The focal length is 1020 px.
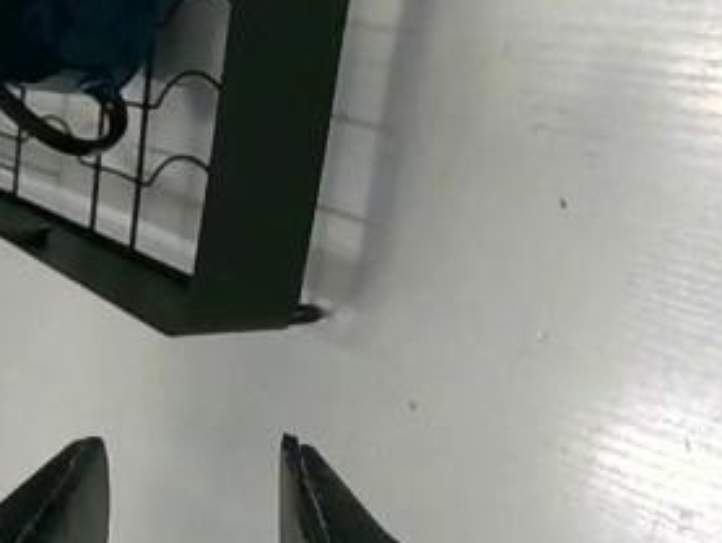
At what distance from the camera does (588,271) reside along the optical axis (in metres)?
0.33

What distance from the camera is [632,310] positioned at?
1.035 feet

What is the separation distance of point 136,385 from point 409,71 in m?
0.23

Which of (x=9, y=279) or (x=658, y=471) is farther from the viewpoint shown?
(x=9, y=279)

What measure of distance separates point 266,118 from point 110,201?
17.0cm

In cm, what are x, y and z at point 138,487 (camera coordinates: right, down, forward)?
(-11.6, 11.3, 51.9)

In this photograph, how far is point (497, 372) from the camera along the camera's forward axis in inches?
13.85

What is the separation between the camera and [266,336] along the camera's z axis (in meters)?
0.44

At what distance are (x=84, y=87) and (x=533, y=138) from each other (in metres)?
0.20

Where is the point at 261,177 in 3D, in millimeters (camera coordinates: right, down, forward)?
(-36, -32, 358)

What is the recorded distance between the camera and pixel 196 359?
1.566 feet

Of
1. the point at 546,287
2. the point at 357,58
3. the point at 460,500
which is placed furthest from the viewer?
the point at 357,58

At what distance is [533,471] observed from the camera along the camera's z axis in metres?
0.34

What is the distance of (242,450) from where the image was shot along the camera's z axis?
0.45 metres

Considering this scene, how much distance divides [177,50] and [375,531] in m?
0.38

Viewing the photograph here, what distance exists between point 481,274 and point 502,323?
0.02 m

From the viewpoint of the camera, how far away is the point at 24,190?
0.56 meters

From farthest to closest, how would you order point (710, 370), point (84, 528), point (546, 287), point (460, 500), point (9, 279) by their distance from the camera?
1. point (9, 279)
2. point (460, 500)
3. point (546, 287)
4. point (710, 370)
5. point (84, 528)

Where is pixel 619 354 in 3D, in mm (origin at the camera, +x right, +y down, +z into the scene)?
(77, 26, 319)

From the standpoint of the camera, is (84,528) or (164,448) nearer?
(84,528)

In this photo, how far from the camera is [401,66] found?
380mm

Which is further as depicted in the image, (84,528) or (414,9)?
(414,9)
